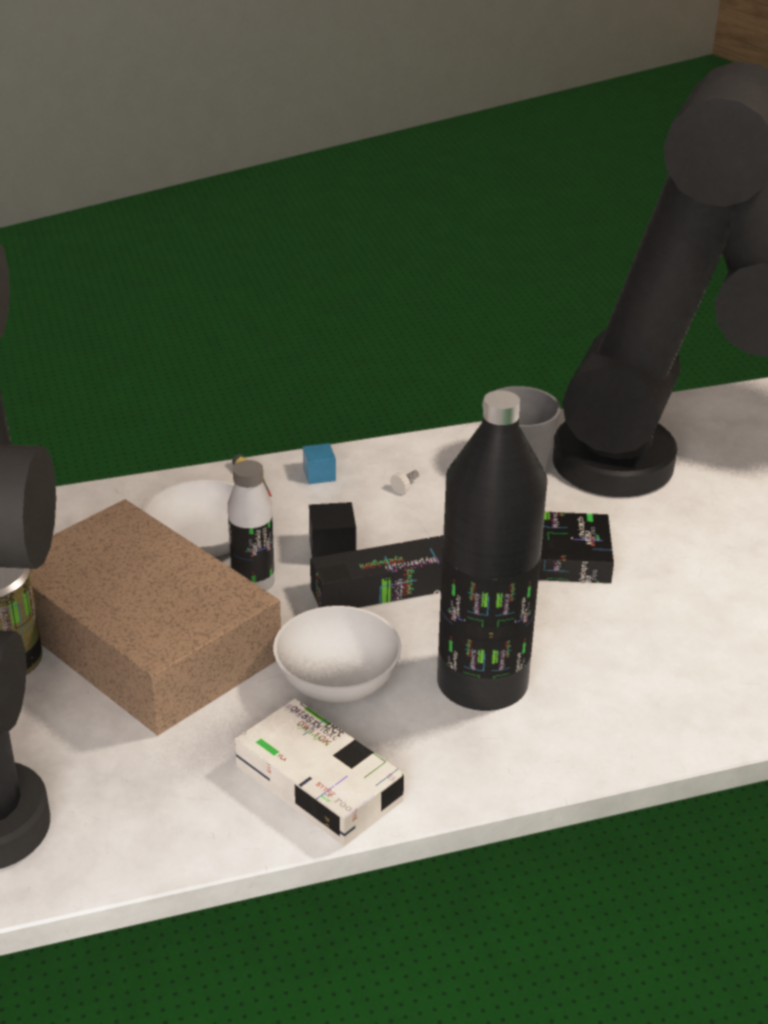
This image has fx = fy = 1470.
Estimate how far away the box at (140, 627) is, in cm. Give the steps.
Actual span ≈ 17.0 cm
Edge pixels: (95, 686), (202, 549)
Span in the image = √((202 - 95)² + (686 - 549)²) = 174 px
Distance = focal length · actual span / span in the image = 1470 · 17.0 / 174 = 143.6 cm
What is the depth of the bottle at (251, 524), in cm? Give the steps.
Actual span ≈ 4.4 cm
Edge pixels: (228, 526), (272, 524)
Span in the image = √((272 - 228)² + (526 - 524)²) = 44 px
Distance = focal length · actual span / span in the image = 1470 · 4.4 / 44 = 147.0 cm
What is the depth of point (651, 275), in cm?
153.0
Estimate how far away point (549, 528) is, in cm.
156.3
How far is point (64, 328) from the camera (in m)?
3.315
